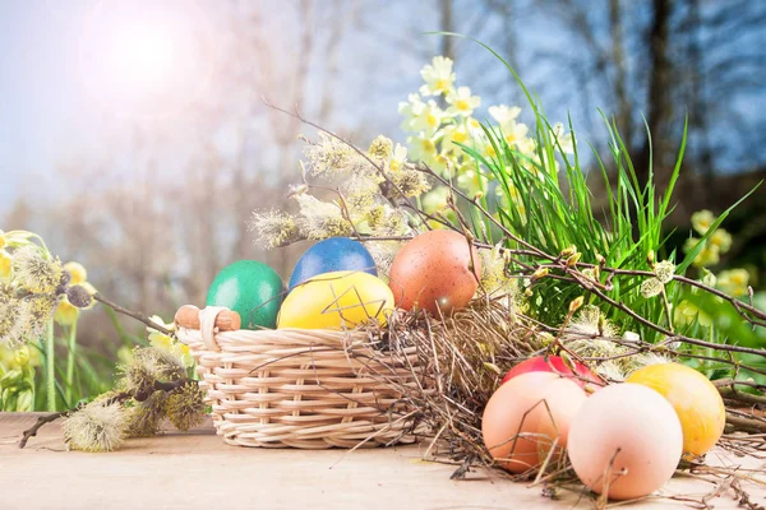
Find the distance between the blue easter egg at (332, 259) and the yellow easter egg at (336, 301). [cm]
Close to 4.9 centimeters.

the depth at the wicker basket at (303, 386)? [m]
Its depth is about 0.546 meters.

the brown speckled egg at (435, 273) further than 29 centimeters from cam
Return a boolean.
true

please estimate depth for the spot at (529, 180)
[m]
Roughly 0.710 meters.

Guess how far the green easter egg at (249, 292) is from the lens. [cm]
Close to 60.1 centimeters.

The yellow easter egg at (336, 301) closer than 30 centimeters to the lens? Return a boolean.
false

